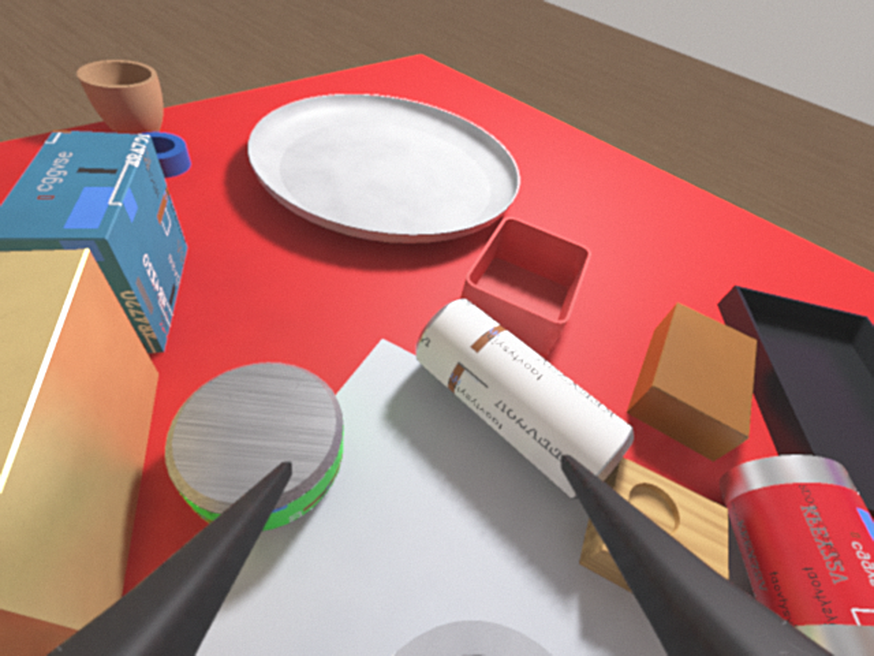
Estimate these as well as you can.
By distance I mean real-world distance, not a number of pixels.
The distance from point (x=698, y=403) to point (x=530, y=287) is 16 cm.
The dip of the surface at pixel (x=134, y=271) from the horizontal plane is 90°.
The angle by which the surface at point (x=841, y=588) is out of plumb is 54°.
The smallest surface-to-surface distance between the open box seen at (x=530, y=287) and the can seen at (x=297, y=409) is 12 cm.
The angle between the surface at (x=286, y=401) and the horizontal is 0°.
